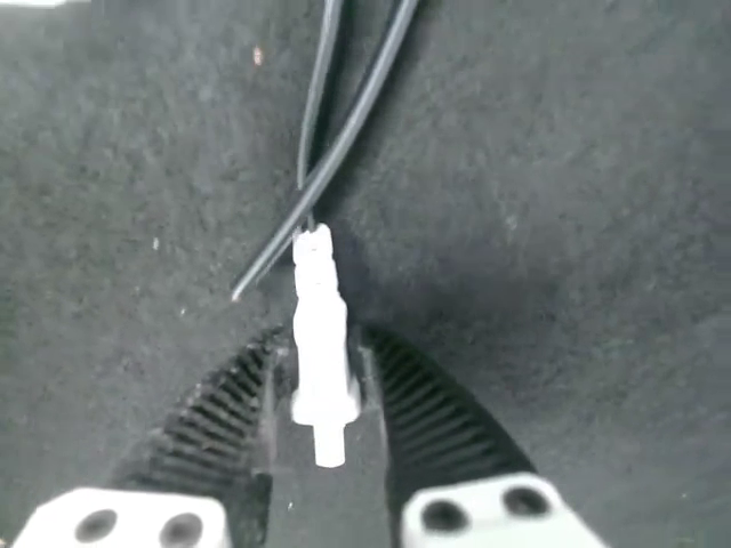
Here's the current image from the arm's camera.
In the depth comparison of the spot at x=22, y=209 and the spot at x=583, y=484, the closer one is the spot at x=22, y=209.
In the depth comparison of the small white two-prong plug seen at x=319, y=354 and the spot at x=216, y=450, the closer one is the spot at x=216, y=450.
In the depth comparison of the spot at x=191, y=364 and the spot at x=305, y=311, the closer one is the spot at x=305, y=311.
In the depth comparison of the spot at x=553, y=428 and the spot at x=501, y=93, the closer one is the spot at x=501, y=93.
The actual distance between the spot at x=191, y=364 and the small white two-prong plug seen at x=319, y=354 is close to 4.0 centimetres.
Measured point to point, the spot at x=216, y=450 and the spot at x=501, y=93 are 8.1 centimetres apart.
